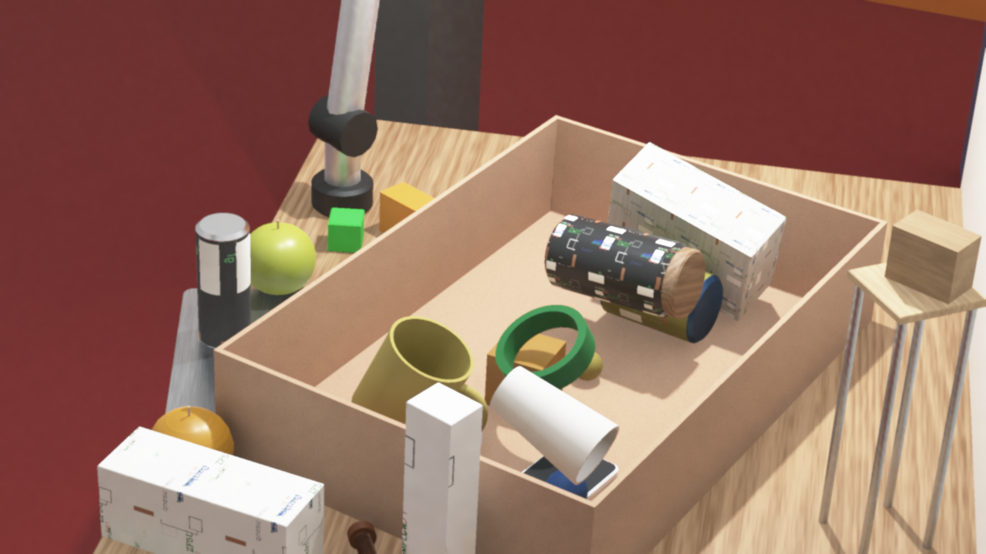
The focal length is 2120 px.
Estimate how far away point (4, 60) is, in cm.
453.0
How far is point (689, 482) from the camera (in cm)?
191.6
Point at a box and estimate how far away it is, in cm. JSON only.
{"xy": [205, 501], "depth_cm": 179.6}
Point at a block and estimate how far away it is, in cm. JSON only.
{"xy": [932, 256], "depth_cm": 175.6}
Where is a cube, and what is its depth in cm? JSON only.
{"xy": [346, 230], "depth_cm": 230.1}
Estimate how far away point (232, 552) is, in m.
1.812
